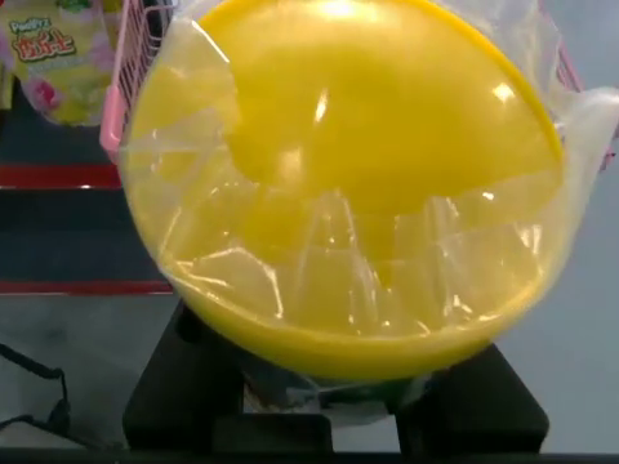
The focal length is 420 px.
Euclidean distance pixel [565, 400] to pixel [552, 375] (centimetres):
5.6
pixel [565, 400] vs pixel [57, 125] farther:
pixel [565, 400]
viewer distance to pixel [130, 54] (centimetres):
46.3
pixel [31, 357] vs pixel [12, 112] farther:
pixel [31, 357]
